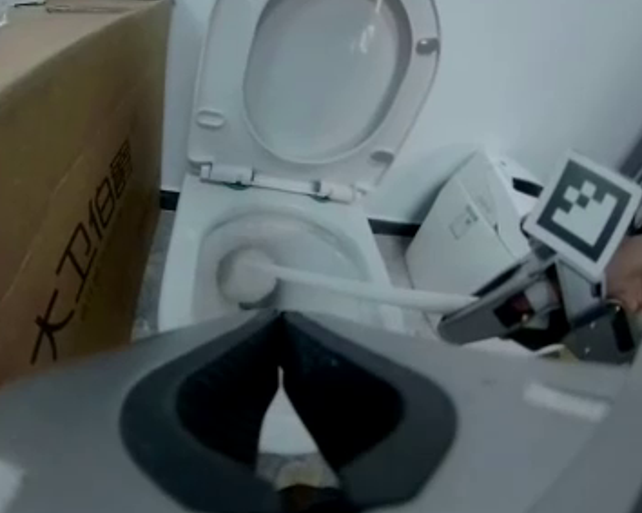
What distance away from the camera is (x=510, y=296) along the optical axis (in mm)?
202

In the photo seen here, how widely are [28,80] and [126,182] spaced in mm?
314

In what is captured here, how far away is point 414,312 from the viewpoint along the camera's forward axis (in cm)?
101.6

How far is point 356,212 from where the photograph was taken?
0.56 meters

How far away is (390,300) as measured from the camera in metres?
0.30

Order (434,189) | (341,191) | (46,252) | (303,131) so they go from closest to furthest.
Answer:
(46,252), (303,131), (341,191), (434,189)

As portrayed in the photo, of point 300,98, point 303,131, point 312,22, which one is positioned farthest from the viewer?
point 303,131

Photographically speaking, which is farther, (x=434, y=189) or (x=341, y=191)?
(x=434, y=189)

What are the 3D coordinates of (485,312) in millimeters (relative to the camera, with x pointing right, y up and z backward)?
(133, -51, -220)

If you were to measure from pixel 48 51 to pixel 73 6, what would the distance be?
22.6 centimetres

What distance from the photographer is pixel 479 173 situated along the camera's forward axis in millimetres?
811

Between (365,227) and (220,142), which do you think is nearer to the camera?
(220,142)

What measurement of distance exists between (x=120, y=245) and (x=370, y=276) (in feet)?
1.43

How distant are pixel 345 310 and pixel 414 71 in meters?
0.42

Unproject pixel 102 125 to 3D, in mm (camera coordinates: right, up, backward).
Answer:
(-262, 143, -237)

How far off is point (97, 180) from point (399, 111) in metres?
0.46

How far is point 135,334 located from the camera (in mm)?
595

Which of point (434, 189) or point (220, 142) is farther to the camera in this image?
point (434, 189)

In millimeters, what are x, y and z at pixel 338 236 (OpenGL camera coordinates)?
(33, 37, -530)

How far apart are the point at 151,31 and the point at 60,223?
1.122ft

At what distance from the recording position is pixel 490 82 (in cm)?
65.8

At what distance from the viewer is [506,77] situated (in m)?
0.65

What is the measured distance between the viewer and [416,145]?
2.646ft
